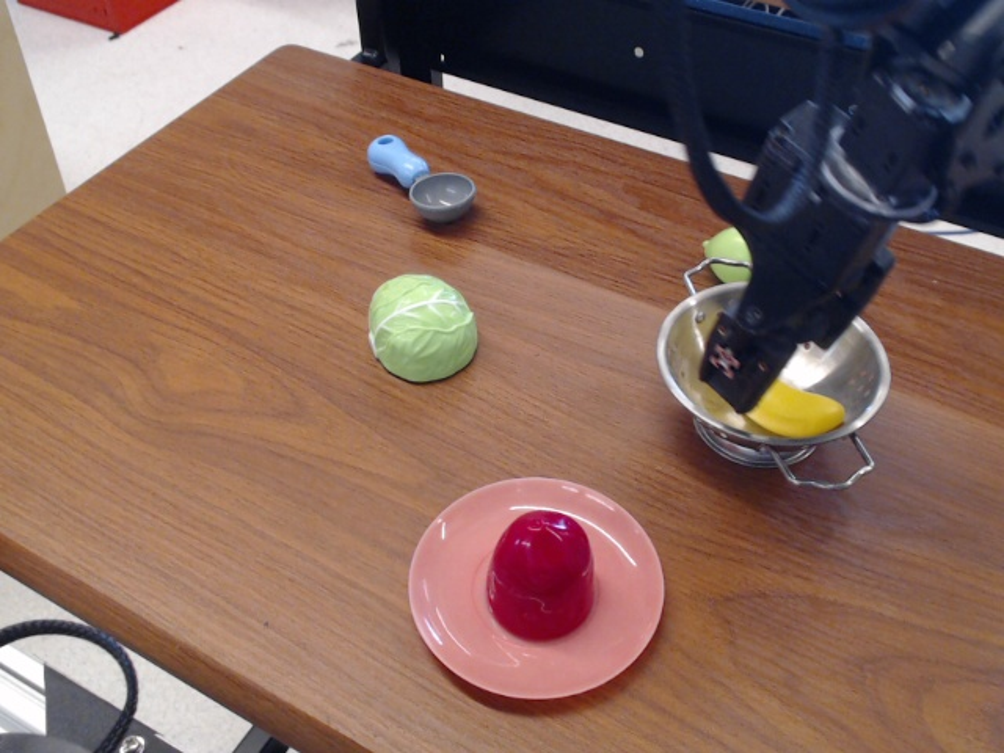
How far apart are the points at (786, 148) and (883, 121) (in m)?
0.035
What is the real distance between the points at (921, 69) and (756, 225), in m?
0.078
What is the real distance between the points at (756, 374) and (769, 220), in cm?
5.5
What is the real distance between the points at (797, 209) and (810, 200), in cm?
0.7
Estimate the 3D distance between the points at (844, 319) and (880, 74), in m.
0.129
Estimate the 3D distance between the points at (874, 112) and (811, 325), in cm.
13.1
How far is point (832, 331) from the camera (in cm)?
40.0
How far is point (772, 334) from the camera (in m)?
0.340
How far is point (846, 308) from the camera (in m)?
0.387
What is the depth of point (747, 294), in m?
0.332
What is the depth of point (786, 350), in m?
0.339
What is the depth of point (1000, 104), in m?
0.261
